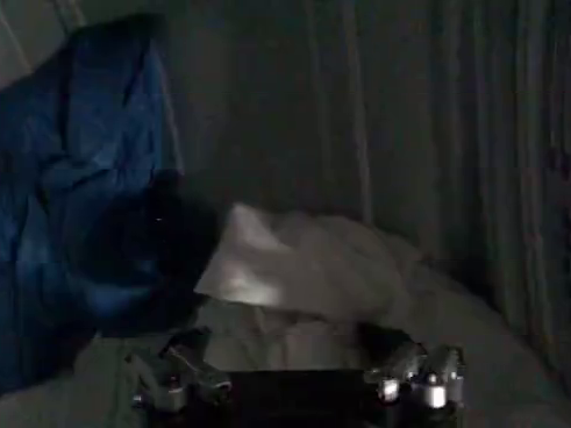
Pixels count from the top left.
1. I'm checking: the blue garment at pixel (41, 234) further than 0.2 m from the camera? Return JSON.
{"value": true}
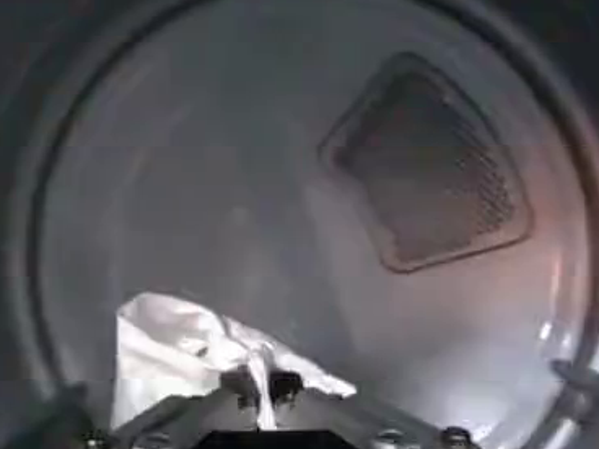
2. I'm checking: the spot at pixel (109, 355) further than 0.26 m from the camera? Return JSON.
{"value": true}
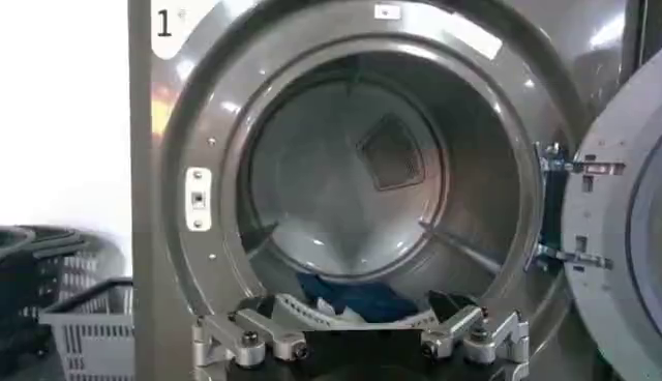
3. I'm checking: the spot at pixel (96, 159) further than 0.16 m from the camera? Return JSON.
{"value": true}
